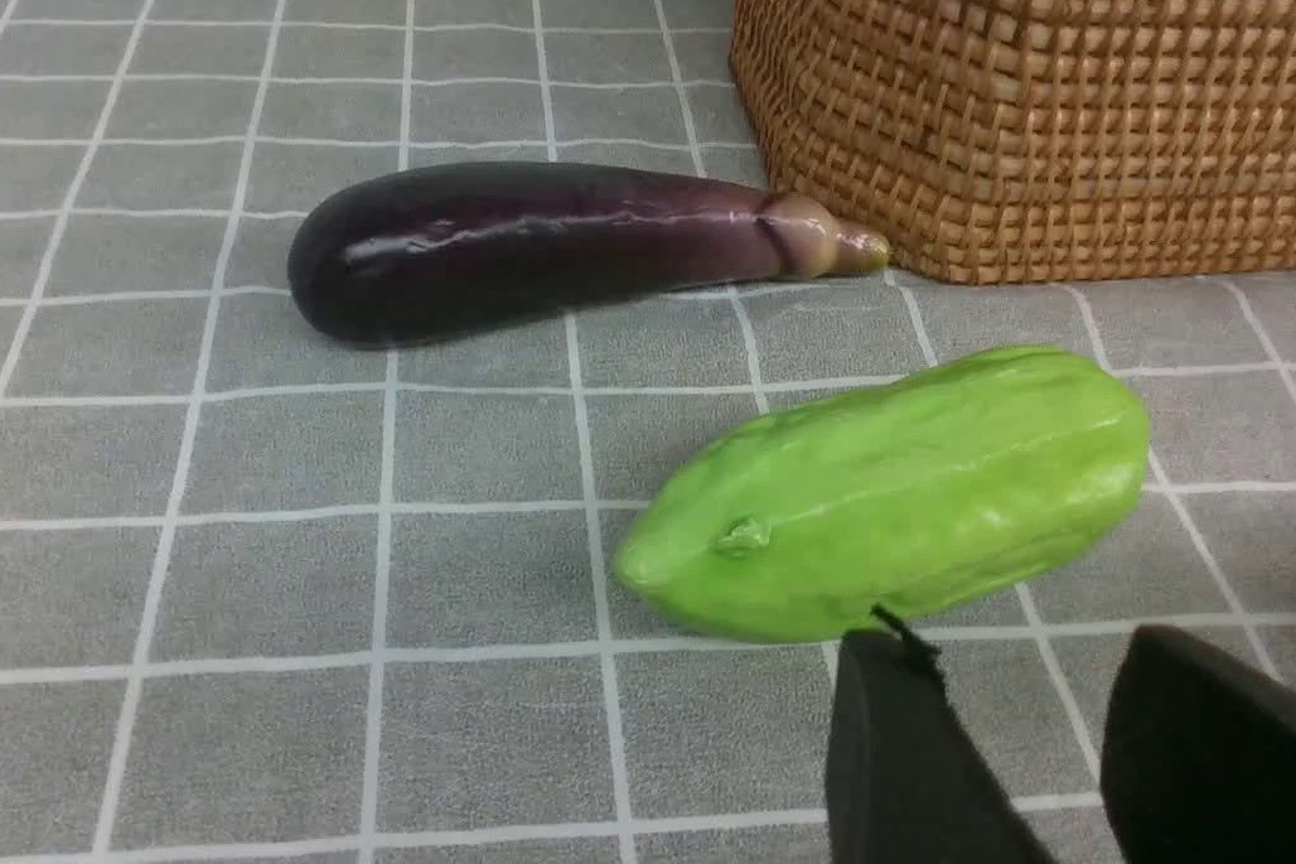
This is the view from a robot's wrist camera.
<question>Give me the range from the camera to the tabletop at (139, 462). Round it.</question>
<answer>Maybe 27cm.</answer>
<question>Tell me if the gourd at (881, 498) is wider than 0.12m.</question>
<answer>no</answer>
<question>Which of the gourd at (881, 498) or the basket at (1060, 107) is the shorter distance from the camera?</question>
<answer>Pretty sure it's the gourd.</answer>
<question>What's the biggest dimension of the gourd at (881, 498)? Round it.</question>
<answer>I'd put the gourd at (881, 498) at 12cm.</answer>
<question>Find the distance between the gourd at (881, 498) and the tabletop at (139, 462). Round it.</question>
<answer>They're about 17cm apart.</answer>
